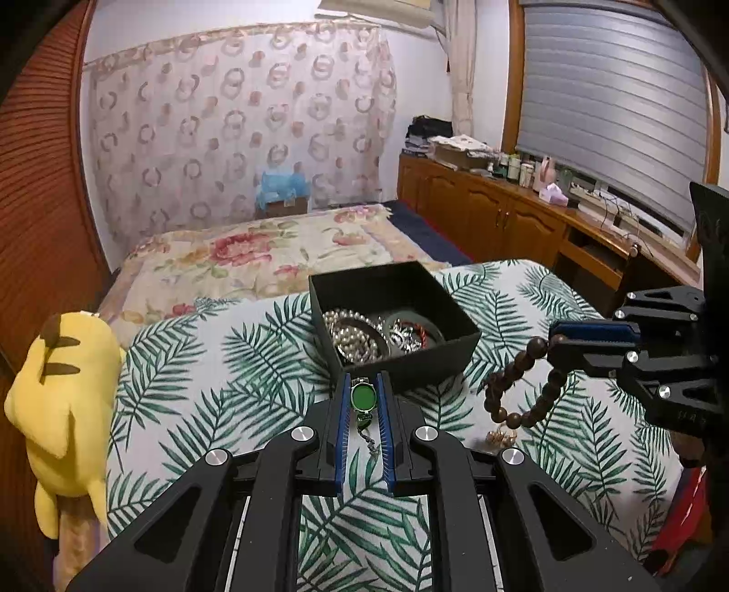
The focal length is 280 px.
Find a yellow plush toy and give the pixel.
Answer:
[64, 410]

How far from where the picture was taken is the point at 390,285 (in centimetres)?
32.1

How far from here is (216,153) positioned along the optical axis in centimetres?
150.3

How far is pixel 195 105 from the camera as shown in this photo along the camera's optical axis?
122.0 centimetres

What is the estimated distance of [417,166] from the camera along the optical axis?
194.4cm

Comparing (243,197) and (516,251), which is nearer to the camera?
(516,251)

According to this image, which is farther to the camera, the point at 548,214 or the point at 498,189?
the point at 498,189

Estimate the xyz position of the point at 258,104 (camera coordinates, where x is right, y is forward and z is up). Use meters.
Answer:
(-0.720, 1.429, 1.399)

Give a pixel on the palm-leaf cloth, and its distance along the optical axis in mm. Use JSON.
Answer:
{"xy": [218, 377], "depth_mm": 242}

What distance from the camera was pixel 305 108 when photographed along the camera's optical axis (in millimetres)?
1581

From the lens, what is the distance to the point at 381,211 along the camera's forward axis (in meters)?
1.439

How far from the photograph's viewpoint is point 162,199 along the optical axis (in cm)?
147.9

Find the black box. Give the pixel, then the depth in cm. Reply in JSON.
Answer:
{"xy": [428, 360], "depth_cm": 22.4}

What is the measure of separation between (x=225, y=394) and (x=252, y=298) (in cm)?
60.7

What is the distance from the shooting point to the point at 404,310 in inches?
13.18

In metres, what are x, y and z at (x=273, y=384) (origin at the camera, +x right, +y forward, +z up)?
(-0.084, 0.244, -0.069)

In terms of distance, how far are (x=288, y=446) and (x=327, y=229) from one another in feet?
4.049

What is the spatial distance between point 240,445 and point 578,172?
79.26 inches

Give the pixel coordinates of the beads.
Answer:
(514, 387)

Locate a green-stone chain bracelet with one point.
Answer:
(362, 397)

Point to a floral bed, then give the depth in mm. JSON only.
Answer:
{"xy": [255, 256], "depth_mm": 1020}

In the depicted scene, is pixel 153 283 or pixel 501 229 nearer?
pixel 153 283

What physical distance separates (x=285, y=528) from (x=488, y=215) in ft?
5.656
